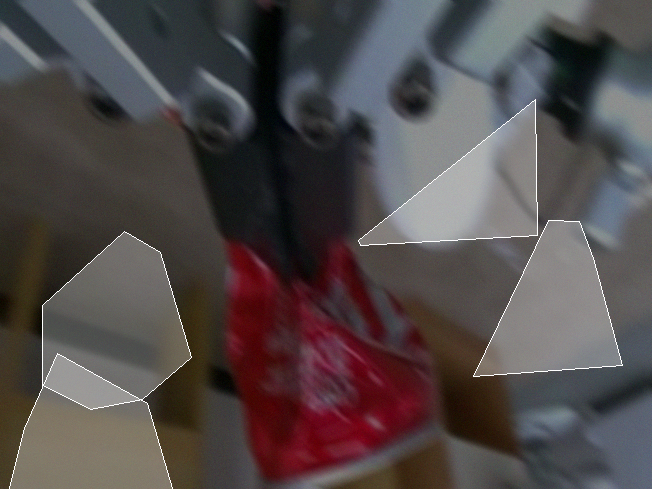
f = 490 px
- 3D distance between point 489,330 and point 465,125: 115.7 cm
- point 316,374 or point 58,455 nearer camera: point 316,374
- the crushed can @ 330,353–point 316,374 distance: 0.5 cm
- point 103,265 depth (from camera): 101.2 cm
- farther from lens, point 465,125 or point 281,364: point 465,125
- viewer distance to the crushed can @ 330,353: 11.9 cm
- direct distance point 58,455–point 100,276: 33.9 cm
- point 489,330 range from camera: 141.9 cm
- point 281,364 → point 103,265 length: 99.4 cm
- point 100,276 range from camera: 103.5 cm
